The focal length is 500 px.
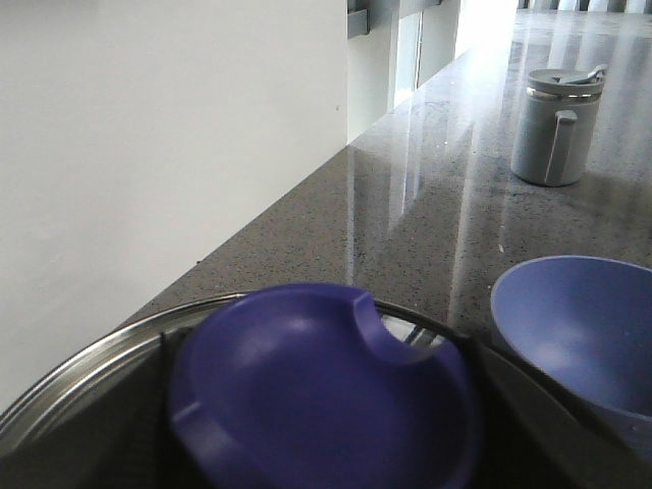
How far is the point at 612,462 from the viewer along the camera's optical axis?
2.51 inches

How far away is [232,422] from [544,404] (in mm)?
50

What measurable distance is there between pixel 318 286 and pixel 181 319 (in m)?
0.095

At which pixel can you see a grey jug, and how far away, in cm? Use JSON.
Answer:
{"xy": [554, 124], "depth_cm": 57.6}

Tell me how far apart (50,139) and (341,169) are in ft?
1.327

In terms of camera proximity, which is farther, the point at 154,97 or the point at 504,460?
the point at 154,97

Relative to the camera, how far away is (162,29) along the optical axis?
14.89 inches

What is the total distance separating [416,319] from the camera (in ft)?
0.640

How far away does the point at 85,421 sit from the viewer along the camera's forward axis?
71mm

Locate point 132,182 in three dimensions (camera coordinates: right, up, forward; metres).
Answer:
(-0.146, 0.031, 0.382)

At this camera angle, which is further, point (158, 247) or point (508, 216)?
point (508, 216)

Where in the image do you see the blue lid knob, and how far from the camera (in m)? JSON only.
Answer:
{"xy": [316, 397], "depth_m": 0.092}

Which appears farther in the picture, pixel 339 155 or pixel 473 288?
pixel 339 155

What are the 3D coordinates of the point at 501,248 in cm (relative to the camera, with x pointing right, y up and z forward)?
(17.5, -2.4, 50.3)

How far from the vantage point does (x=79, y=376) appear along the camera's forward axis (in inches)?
6.53

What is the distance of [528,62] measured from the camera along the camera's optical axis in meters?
1.205

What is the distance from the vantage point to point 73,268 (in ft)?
1.149

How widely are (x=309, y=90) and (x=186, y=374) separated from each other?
1.812ft

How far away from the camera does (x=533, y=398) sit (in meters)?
0.079
